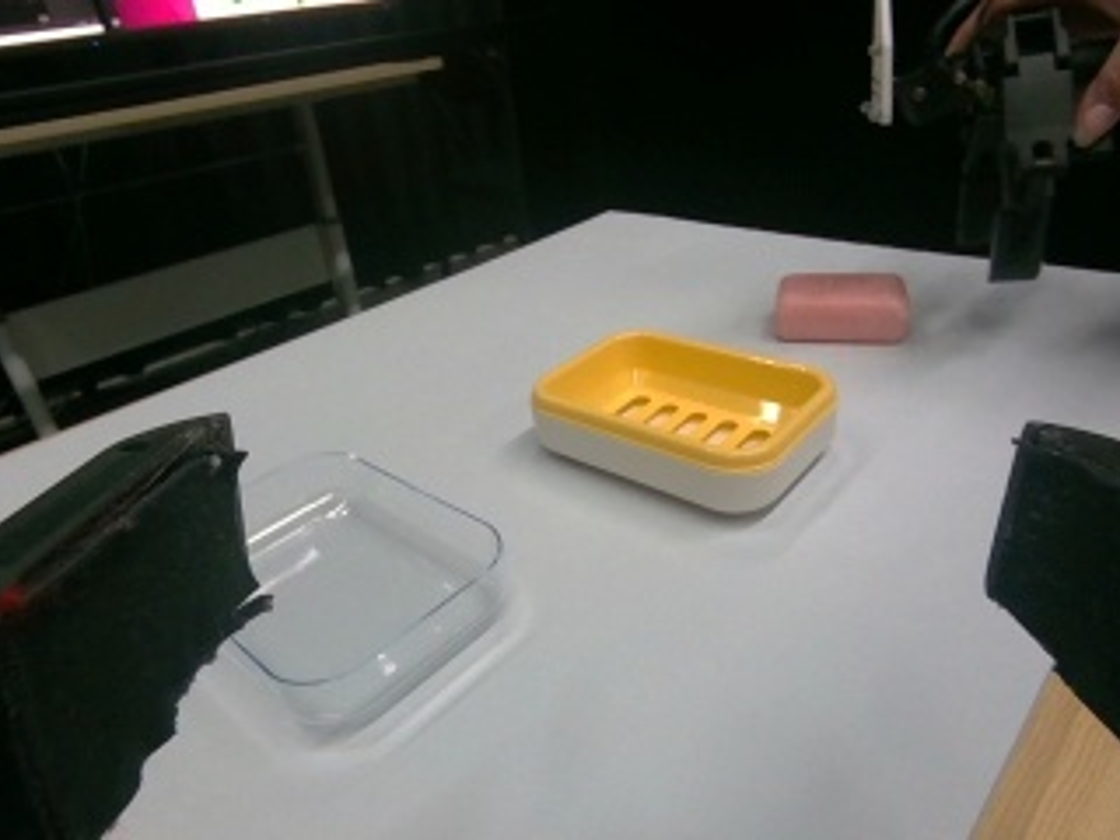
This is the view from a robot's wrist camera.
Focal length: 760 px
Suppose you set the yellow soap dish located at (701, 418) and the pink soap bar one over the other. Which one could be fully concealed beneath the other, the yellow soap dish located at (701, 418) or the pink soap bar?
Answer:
the pink soap bar
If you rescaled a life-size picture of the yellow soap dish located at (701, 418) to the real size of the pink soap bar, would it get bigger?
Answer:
no
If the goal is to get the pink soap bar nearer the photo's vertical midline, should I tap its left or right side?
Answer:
right
